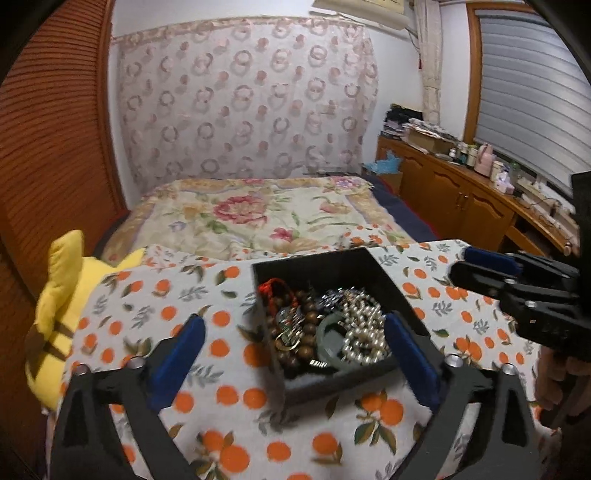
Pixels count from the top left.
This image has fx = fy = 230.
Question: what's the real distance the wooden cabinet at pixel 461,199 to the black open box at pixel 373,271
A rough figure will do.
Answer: approx. 1.41 meters

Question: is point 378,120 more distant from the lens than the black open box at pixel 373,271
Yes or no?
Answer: yes

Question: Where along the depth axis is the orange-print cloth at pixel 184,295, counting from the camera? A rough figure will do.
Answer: approx. 0.25 meters

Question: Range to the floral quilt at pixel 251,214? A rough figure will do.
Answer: approx. 0.99 meters

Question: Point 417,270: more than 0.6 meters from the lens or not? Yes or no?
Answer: no

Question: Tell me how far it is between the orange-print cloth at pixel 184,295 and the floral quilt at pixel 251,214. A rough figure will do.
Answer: approx. 0.77 meters

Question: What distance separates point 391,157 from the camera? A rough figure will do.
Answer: approx. 1.79 meters

